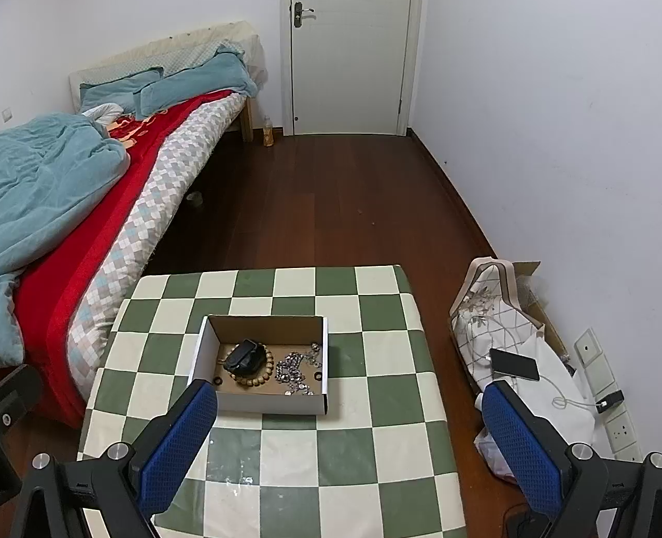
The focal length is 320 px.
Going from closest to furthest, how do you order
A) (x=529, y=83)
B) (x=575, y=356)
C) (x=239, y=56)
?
(x=575, y=356)
(x=529, y=83)
(x=239, y=56)

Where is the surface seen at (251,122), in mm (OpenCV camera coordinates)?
(-603, -1107, 2175)

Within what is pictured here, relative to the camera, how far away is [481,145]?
4.142ft

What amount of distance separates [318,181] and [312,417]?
5.072ft

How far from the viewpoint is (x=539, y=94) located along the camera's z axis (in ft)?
2.599

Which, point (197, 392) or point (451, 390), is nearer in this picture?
point (197, 392)

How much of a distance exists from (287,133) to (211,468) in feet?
7.719

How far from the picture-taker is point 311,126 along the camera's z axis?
89.30 inches

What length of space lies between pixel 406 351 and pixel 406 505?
0.241 m

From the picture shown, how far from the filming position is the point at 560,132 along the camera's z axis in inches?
28.95

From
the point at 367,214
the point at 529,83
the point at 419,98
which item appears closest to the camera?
the point at 529,83

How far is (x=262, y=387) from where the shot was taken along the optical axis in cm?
44.0

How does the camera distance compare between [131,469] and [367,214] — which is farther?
[367,214]

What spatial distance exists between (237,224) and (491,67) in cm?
137.4

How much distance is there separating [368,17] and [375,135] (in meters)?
0.954

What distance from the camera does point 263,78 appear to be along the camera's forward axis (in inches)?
76.75

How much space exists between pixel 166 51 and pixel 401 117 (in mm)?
1843

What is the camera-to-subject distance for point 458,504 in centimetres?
30.8

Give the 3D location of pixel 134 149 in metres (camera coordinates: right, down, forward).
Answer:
(-0.786, -0.489, 1.037)

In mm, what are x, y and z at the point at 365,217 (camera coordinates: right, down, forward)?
(163, -247, 1522)

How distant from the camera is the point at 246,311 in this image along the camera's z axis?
54.5cm

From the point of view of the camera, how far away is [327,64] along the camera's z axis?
6.307ft

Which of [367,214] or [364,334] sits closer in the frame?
[364,334]
